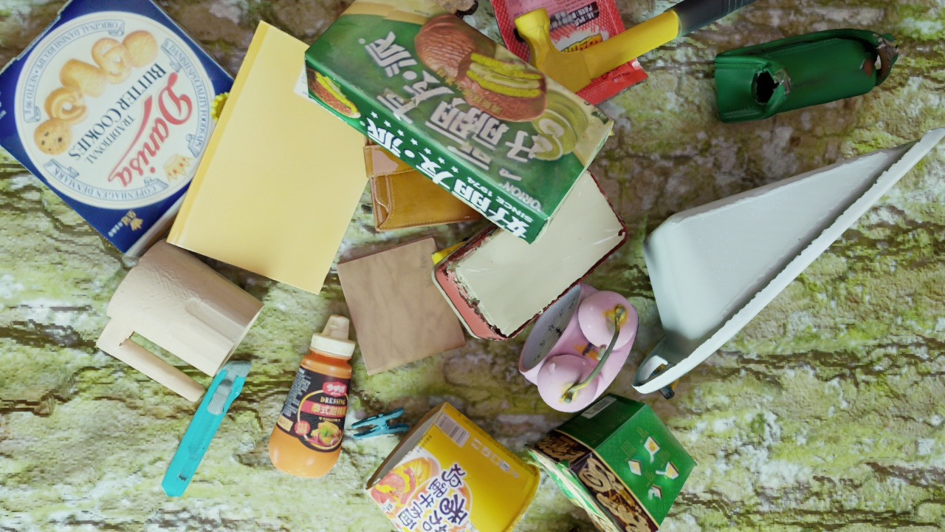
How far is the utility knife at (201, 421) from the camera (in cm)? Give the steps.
Opposite edges: (241, 361), (168, 496)
True size across the view ≈ 14.7 cm
Size in pixels = √((241 − 168)² + (496 − 361)²) = 153 px
Focal length ≈ 680 px
Depth = focal length × true size / size in pixels = 680 × 14.7 / 153 = 65.3 cm
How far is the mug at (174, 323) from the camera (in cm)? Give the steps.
Opposite edges: (121, 281), (232, 355)
True size across the view ≈ 12.0 cm
Size in pixels = √((232 − 121)² + (355 − 281)²) = 133 px
Depth = focal length × true size / size in pixels = 680 × 12.0 / 133 = 61.4 cm
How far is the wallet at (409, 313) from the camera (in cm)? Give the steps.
Opposite edges: (383, 249), (419, 360)
True size across the view ≈ 11.2 cm
Size in pixels = √((419 − 383)² + (360 − 249)²) = 117 px
Depth = focal length × true size / size in pixels = 680 × 11.2 / 117 = 65.1 cm
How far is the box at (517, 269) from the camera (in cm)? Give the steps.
Opposite edges: (454, 313), (613, 207)
True size across the view ≈ 17.2 cm
Size in pixels = √((613 − 454)² + (313 − 207)²) = 191 px
Depth = focal length × true size / size in pixels = 680 × 17.2 / 191 = 61.2 cm
